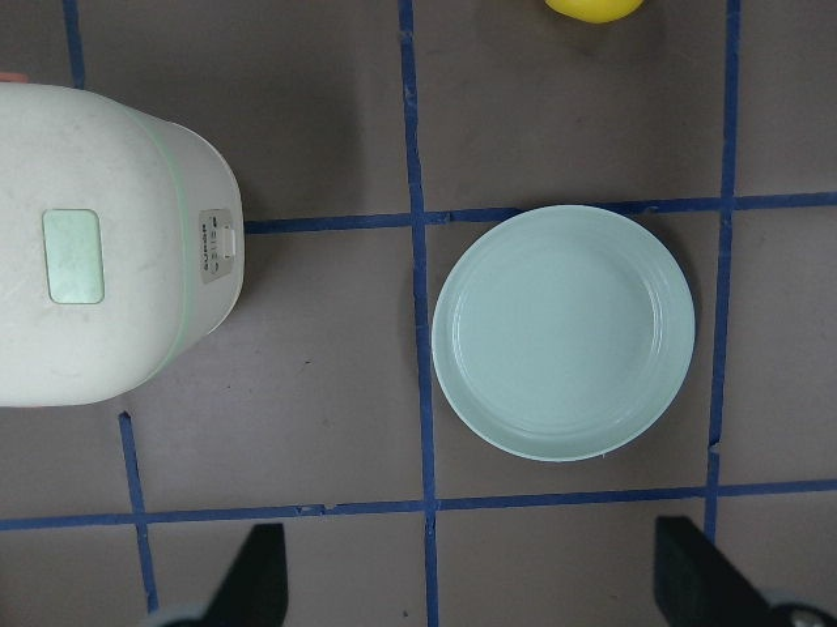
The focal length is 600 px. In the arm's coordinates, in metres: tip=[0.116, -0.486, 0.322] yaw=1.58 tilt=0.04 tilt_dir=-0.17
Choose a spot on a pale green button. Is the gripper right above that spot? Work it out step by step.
Pale green button: pixel (71, 229)
Going straight down, the gripper lands at: (441, 335)
Gap right in the picture ≈ -0.178 m
Gap up in the picture ≈ 0.084 m
Picture right, in the arm's axes = (cos(yaw), sin(yaw)) = (cos(1.58), sin(1.58)) = (-0.009, 1.000)
Picture up, in the arm's axes = (-sin(yaw), cos(yaw)) = (-1.000, -0.009)
Move = gap right · picture right + gap up · picture up = -0.178 · (-0.009, 1.000) + 0.084 · (-1.000, -0.009) = (-0.082, -0.179) m
New position = tip + move = (0.116, -0.486) + (-0.082, -0.179) = (0.034, -0.665) m
Length of the move = √((-0.082)² + (-0.179)²) = 0.197 m
Lined up (within 0.02 m)? 0.197 ≥ 0.02, so no
